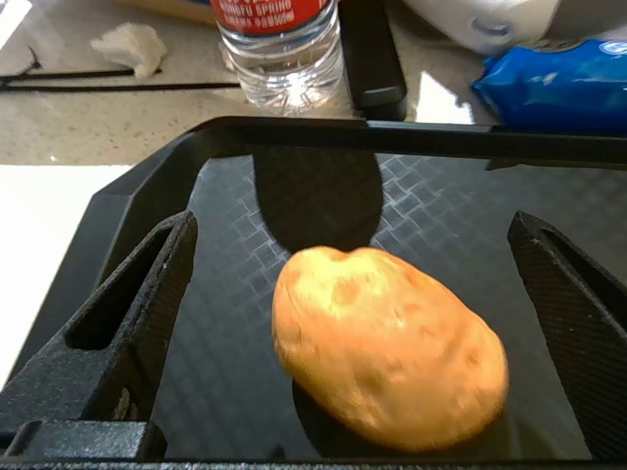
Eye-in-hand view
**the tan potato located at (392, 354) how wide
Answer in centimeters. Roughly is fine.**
6 cm.

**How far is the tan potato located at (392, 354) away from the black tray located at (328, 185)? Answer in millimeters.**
126 mm.

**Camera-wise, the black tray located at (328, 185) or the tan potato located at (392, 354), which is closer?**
The tan potato.

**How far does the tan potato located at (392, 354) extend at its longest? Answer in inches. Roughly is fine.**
4 in.

